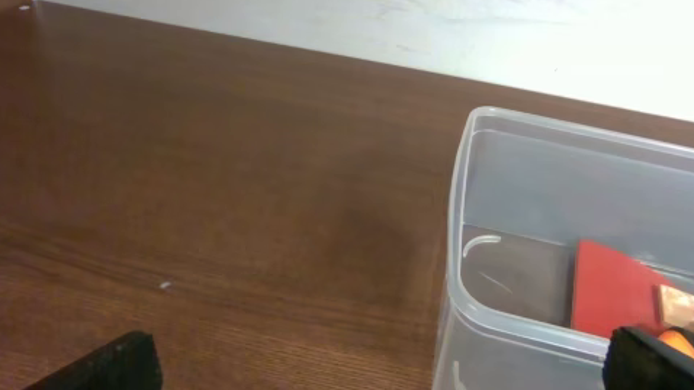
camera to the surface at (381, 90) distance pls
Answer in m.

around 0.559 meters

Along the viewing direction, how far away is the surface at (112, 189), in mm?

around 388 millimeters

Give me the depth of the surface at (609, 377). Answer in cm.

around 9.2 centimeters

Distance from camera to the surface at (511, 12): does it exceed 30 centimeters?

yes

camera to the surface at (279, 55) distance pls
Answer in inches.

around 24.0 inches

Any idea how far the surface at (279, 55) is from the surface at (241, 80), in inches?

around 3.3 inches

